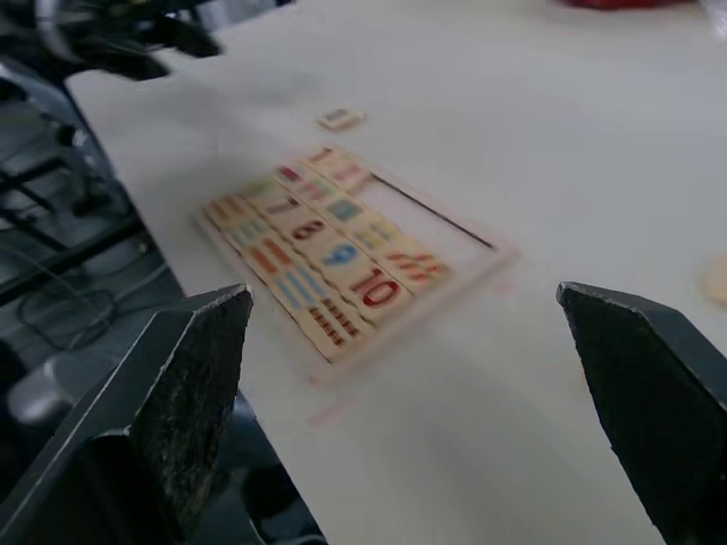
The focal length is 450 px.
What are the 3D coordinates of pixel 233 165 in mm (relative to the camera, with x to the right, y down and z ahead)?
(-110, -89, 380)

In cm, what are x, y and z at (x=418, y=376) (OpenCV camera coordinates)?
(2.6, 4.9, 20.1)

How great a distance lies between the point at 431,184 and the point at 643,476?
0.249m

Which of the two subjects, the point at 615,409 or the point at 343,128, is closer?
the point at 615,409

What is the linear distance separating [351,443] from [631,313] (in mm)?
137

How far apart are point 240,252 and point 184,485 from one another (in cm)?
23.1

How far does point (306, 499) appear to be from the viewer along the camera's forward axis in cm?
17.2

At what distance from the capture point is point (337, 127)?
0.392 meters

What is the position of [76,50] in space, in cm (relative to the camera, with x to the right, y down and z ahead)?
(-21.9, -16.8, 33.5)

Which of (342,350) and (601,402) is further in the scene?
(342,350)

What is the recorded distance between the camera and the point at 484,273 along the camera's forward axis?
0.778 feet

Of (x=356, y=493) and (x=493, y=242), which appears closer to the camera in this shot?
(x=356, y=493)

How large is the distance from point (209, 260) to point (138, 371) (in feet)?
0.787

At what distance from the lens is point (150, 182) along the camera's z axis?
1.271 ft

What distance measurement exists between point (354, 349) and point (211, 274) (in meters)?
0.118

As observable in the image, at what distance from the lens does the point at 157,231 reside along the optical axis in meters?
0.332

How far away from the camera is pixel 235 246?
29.1 centimetres

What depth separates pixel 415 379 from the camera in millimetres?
200

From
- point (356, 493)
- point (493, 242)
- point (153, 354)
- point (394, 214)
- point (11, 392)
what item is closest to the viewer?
point (153, 354)

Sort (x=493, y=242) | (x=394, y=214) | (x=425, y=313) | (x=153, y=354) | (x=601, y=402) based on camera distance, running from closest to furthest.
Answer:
(x=153, y=354), (x=601, y=402), (x=425, y=313), (x=493, y=242), (x=394, y=214)

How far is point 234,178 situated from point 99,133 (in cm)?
24.6

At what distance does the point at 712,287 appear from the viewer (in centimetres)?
20.4

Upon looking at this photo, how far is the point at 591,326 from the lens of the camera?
8.8 cm
